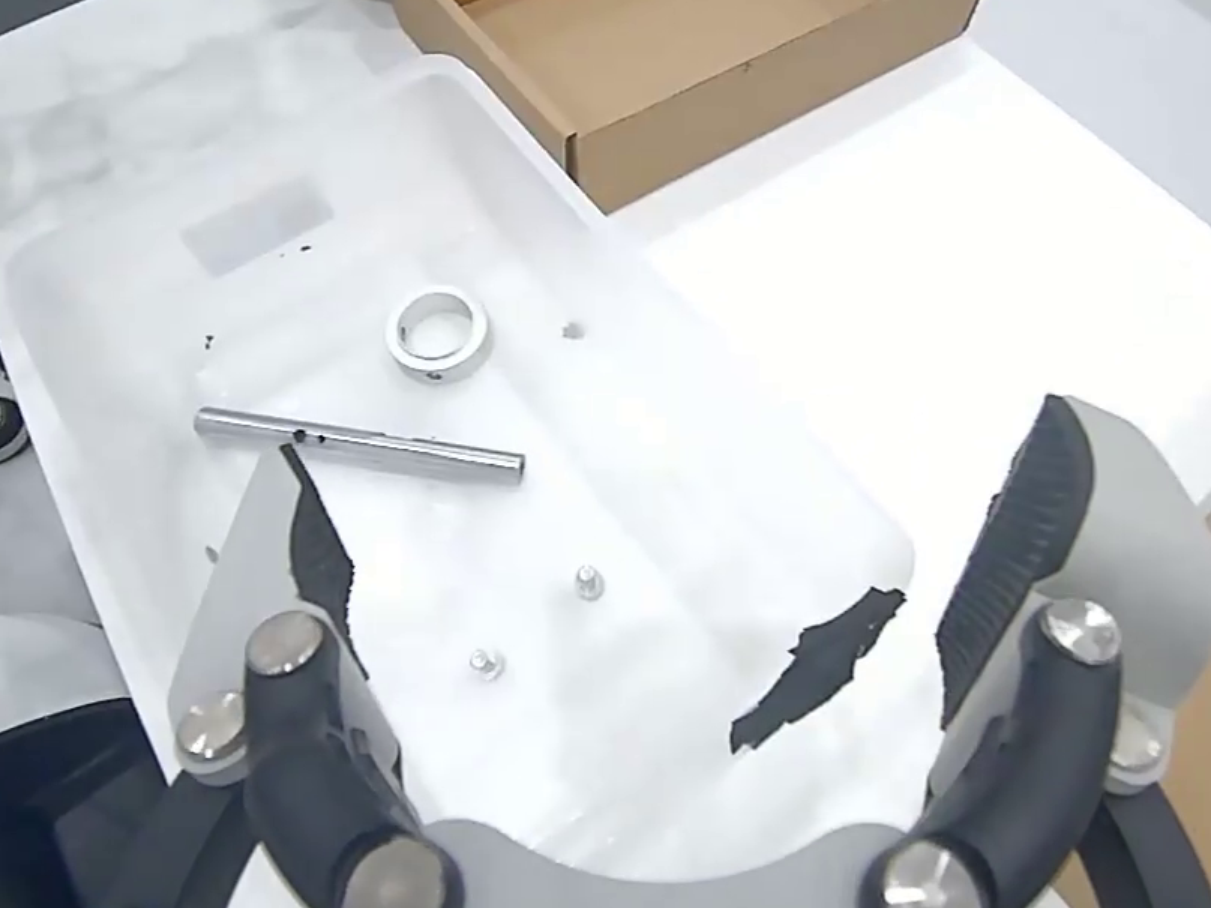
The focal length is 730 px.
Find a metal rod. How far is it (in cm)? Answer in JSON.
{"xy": [363, 443], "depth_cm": 31.8}
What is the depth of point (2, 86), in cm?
41.7
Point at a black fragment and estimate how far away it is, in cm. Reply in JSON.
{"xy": [821, 659], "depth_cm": 21.8}
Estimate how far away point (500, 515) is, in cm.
31.7
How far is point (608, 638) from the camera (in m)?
0.297
